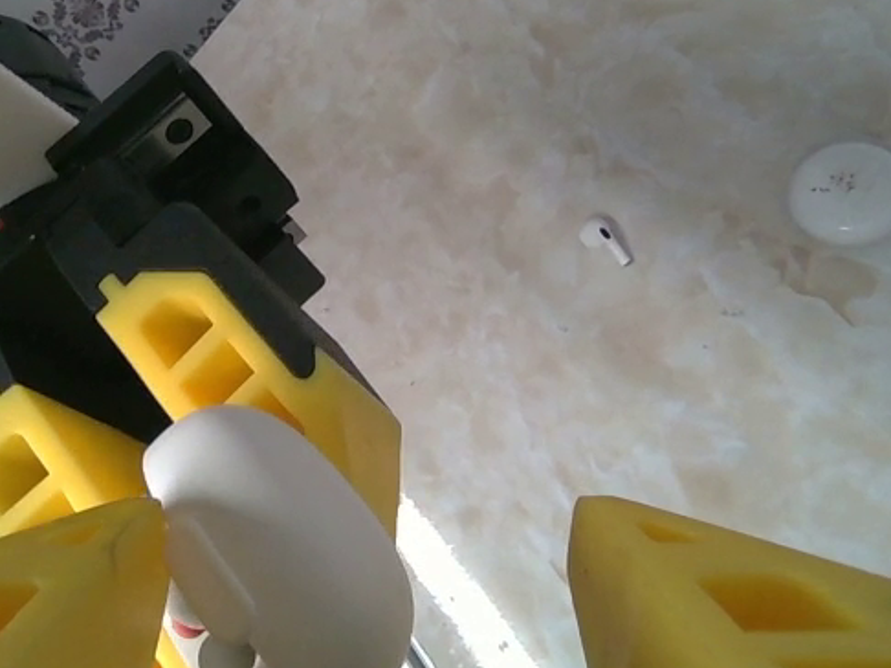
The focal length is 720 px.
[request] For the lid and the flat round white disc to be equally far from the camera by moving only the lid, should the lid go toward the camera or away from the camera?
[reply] away from the camera
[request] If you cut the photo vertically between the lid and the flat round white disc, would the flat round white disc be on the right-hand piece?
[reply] yes
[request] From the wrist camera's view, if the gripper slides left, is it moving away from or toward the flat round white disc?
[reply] away from
